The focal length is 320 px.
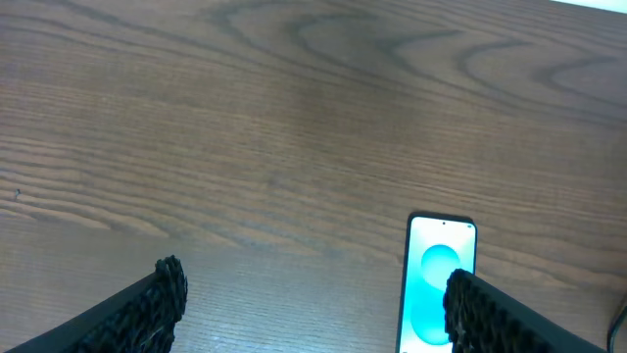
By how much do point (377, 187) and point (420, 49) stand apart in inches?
7.00

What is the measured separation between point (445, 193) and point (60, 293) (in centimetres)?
41.7

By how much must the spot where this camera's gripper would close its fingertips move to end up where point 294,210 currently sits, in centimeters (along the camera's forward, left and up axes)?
(24.9, 2.2, -0.2)

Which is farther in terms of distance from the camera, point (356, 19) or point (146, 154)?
point (356, 19)

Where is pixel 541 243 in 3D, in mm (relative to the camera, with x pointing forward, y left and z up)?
(358, -256, -76)

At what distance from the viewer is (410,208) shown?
353 mm

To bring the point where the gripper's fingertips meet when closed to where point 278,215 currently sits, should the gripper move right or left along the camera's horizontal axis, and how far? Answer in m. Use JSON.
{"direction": "left", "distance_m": 0.039}

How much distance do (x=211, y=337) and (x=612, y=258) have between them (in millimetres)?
454

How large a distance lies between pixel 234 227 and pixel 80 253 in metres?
0.157

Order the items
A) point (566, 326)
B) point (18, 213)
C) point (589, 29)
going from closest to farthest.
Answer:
point (18, 213)
point (566, 326)
point (589, 29)

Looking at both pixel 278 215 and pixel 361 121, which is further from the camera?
pixel 361 121

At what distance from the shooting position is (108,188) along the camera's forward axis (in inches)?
13.10

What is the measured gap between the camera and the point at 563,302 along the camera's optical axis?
1.148ft

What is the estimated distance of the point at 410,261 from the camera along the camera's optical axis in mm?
339

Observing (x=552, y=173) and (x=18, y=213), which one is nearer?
(x=18, y=213)

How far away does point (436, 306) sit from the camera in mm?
333

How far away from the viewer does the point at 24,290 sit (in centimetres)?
31.3

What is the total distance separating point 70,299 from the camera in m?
0.315

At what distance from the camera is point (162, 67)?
356 millimetres

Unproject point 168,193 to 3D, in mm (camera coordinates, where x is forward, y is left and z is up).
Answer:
(337, 157, -18)

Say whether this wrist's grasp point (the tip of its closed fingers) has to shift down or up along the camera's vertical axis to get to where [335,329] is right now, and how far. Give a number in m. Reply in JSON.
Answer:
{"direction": "down", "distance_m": 0.125}

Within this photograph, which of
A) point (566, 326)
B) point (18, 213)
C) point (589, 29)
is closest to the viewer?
point (18, 213)

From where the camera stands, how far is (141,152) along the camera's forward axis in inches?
13.42

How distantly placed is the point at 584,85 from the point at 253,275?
0.457 m

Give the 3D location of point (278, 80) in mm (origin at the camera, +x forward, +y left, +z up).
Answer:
(364, 42, 110)

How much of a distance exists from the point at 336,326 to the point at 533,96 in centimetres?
35.5

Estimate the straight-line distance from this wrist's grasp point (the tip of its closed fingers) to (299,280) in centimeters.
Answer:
25.1
